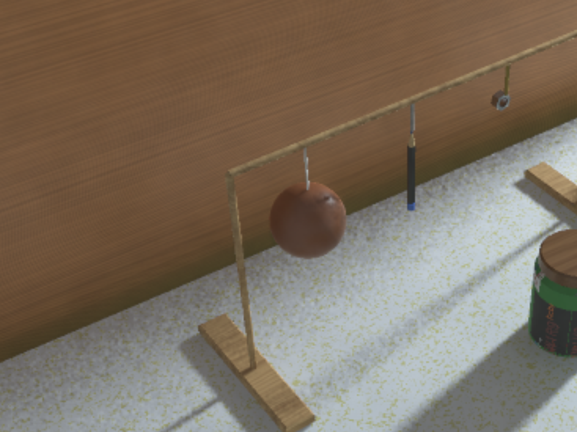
Camera distance of the jar near <571, 292>?
a: 24.0 inches
b: 56.8 inches
c: 15.6 inches
d: 36.9 inches
d
Camera distance of the surface at <316, 220>?
a: 24.8 inches
b: 35.6 inches
b
Camera distance of the surface at <423, 409>?
a: 26.4 inches
b: 18.5 inches
c: 12.9 inches
d: 37.8 inches
d
Camera distance of the ball near <307, 220>?
a: 131.0 inches
b: 251.3 inches
c: 68.2 inches
d: 35.6 inches
d
